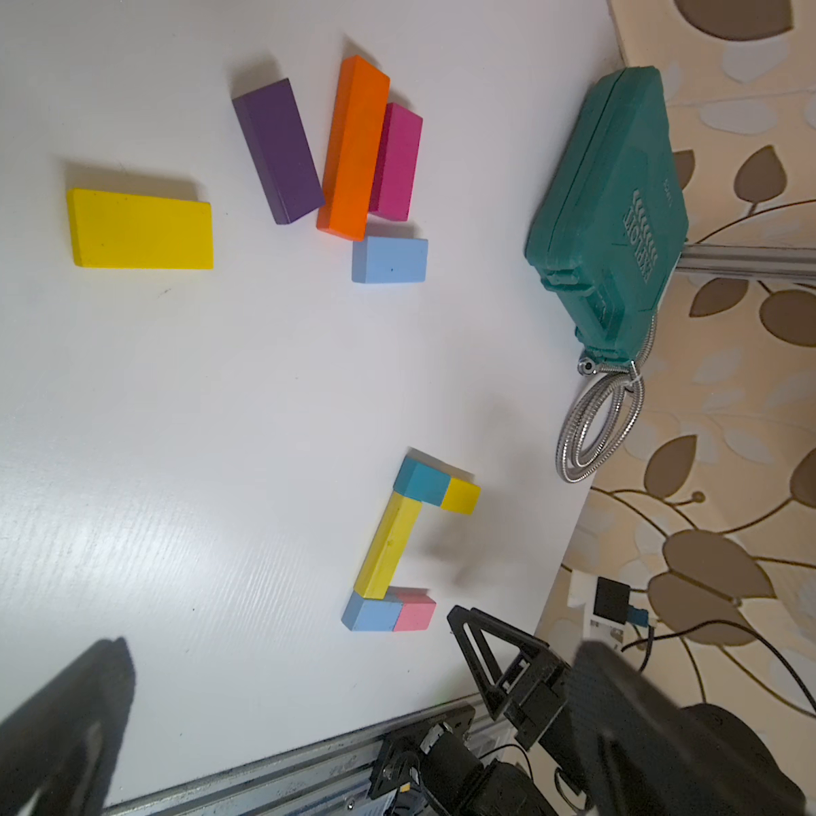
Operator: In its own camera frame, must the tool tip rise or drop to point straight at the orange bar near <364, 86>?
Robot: up
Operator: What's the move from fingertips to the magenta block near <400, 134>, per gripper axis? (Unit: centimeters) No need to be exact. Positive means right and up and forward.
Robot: (3, 10, 26)
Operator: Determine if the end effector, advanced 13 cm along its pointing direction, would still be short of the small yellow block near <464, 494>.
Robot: Yes.
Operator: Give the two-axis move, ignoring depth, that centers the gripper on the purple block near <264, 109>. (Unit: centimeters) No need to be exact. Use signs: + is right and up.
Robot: (-4, 11)
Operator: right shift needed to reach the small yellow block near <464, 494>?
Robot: Yes.
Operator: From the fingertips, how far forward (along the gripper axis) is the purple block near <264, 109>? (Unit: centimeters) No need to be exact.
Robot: 21
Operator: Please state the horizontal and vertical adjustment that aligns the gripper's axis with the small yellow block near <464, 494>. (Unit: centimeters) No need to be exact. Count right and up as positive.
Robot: (11, -19)
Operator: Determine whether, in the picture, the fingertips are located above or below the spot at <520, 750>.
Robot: Above.
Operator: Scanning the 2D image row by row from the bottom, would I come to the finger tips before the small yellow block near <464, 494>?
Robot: Yes.
